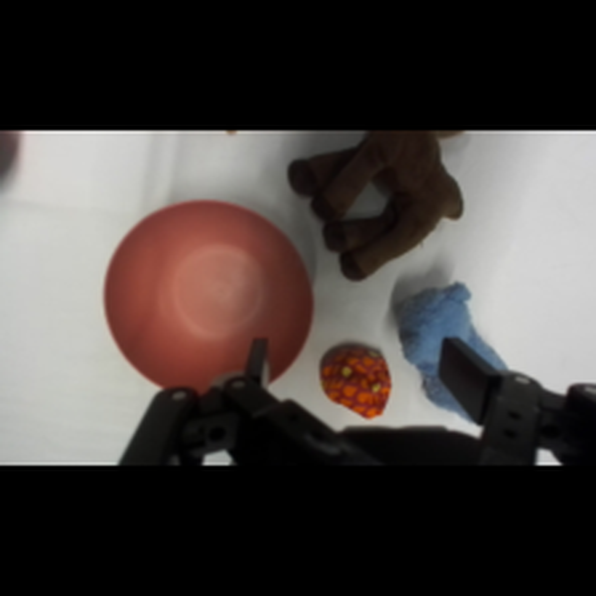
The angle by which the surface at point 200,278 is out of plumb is 87 degrees.
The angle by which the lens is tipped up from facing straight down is 14 degrees.
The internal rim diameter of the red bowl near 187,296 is 16.5cm.
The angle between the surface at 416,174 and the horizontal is 9 degrees.
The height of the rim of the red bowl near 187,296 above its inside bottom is 5.5cm.
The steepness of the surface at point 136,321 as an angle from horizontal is 64 degrees.
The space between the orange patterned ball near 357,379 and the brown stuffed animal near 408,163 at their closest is 7.4cm.
